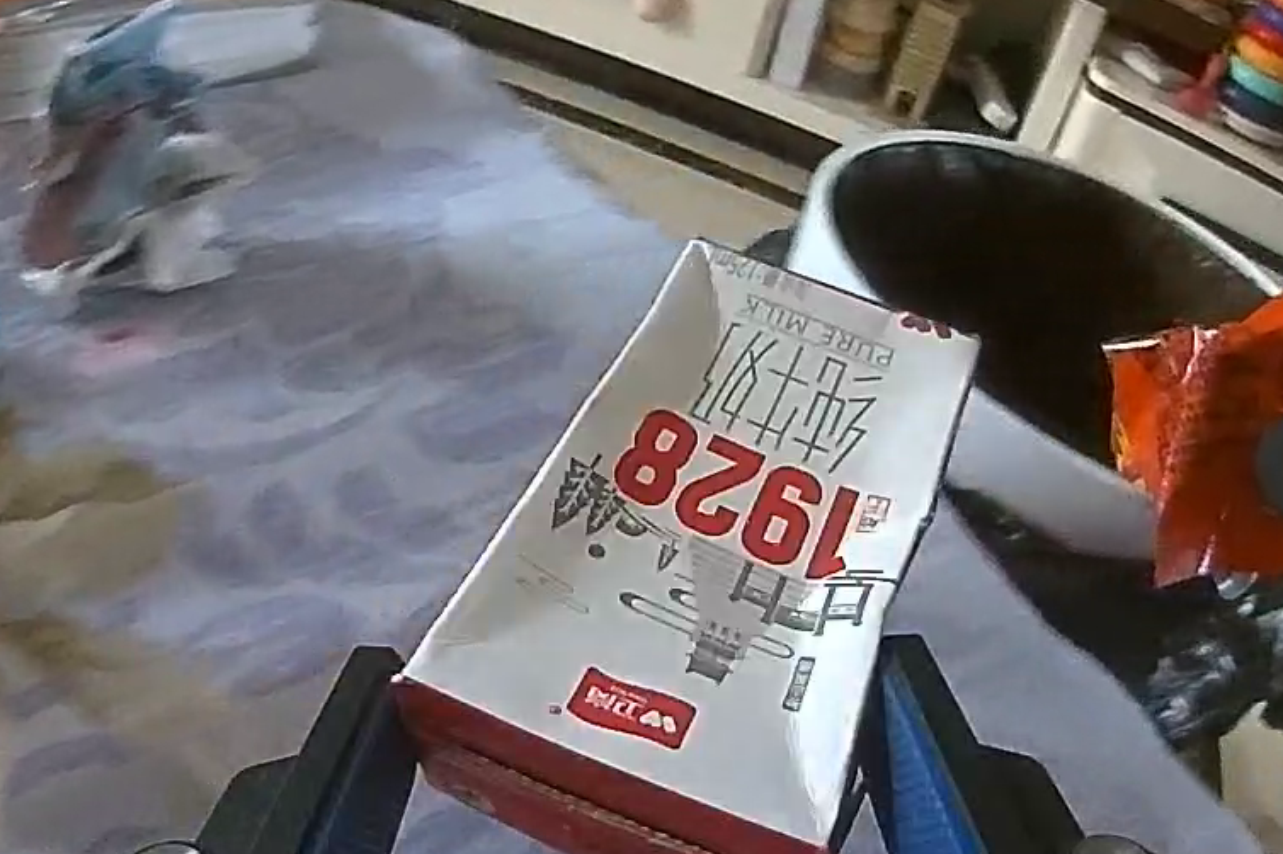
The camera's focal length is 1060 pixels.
Which side edge of the image, right or left, would the crumpled wrapper reach if pushed sideways along the longest route out? -> right
Which image half, right or left, should the arm drop a lid in so it shares a side with the crumpled wrapper? -> left
